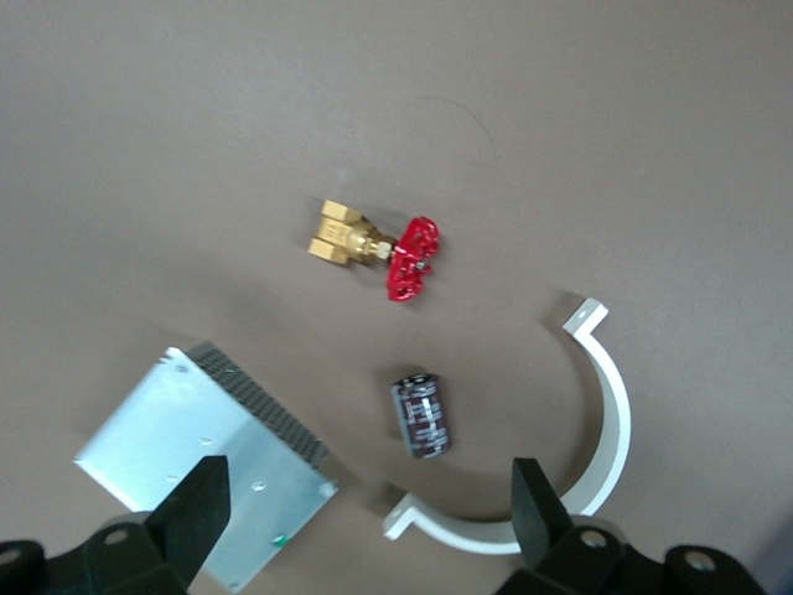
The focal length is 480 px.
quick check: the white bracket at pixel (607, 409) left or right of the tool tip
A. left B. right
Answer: B
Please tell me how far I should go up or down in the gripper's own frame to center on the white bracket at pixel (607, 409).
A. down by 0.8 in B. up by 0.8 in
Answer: A
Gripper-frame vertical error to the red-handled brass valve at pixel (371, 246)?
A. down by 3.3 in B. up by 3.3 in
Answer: B
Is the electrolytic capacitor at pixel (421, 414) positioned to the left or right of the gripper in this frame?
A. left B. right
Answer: B
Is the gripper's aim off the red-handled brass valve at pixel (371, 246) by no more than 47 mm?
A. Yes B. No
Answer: B
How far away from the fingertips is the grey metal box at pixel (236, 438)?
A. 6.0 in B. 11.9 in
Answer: A
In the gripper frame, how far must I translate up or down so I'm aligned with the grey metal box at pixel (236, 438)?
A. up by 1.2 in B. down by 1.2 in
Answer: B
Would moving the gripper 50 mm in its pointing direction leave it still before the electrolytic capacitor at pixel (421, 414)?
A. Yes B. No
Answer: A
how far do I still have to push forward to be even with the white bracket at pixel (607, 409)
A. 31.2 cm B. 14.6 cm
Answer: B
